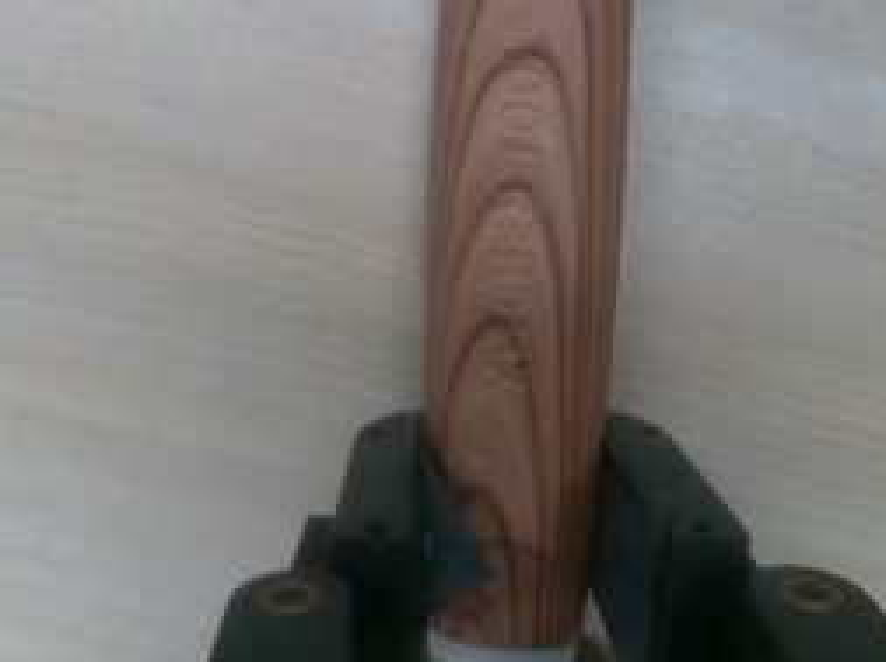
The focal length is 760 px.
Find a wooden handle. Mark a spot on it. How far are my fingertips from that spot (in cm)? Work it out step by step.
Where the fingertips would meet: pixel (493, 464), depth ≈ 11.2 cm
Wooden handle: pixel (534, 54), depth ≈ 7.8 cm
Ahead = object depth − fingertip depth = 7.8 − 11.2 = -3.4 cm
Right of the fingertips ≈ 0.2 cm
Down from the fingertips ≈ -4.4 cm
Distance = √(ahead² + right² + down²) = √((-3.4)² + 0.2² + (-4.4)²) = 5.6 cm
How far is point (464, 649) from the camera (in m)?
0.094
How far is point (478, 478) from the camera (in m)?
0.089
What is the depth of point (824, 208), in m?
0.106
